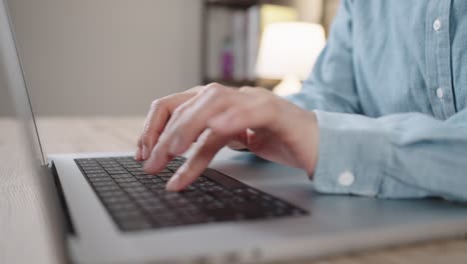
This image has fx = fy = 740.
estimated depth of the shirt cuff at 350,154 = 0.847 metres
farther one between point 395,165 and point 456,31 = point 456,31
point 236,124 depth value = 0.788 metres
